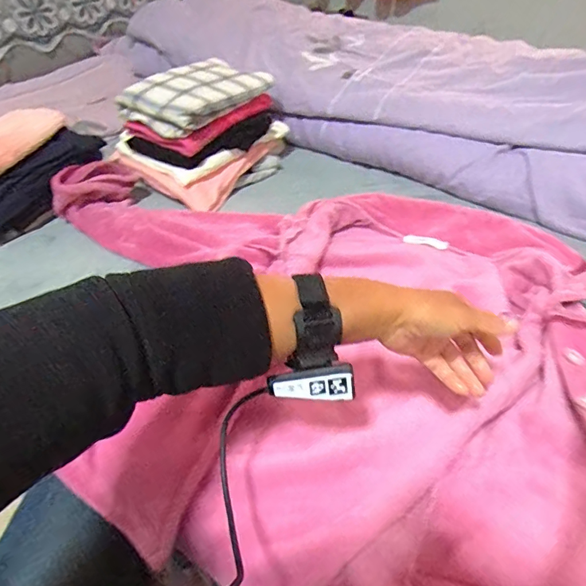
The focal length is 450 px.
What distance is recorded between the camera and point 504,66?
0.936m

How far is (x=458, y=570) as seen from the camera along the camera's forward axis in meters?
0.379

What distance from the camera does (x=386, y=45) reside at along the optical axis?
41.06 inches

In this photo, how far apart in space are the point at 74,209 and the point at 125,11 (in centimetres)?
98.5

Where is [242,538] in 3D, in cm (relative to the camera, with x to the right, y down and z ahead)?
(-4.8, 23.0, 42.6)

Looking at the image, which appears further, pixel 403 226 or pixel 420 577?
pixel 403 226

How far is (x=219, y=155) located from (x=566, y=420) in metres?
0.712

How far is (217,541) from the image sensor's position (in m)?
0.443

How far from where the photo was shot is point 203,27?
1.205m

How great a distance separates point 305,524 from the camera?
42.3 centimetres

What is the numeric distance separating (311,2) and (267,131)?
1.817 metres

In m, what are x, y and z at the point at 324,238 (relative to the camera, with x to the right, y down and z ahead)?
(0.049, -0.086, 0.716)

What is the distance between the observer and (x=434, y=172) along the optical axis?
2.844 ft

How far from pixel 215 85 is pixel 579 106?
656mm

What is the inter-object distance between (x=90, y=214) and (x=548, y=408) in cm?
76.4

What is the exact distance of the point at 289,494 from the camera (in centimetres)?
44.5

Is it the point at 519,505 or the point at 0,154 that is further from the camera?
the point at 0,154

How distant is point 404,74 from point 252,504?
0.887 m

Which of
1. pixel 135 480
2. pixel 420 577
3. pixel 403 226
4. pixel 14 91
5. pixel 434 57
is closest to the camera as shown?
pixel 420 577

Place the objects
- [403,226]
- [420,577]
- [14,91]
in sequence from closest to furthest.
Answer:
[420,577], [403,226], [14,91]

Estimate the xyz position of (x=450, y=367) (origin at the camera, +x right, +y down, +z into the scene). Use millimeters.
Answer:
(145, 69, 418)

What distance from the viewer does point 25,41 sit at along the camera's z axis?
1283 mm

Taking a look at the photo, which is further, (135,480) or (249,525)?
(135,480)
